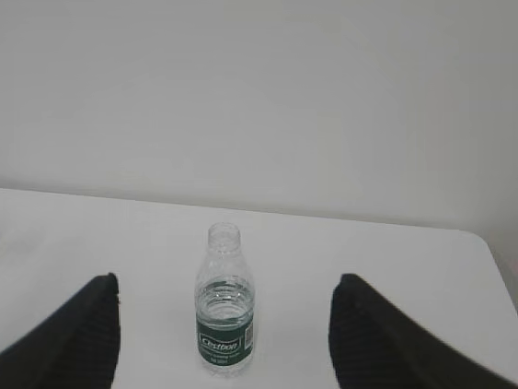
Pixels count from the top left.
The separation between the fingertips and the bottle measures 31.3 centimeters.
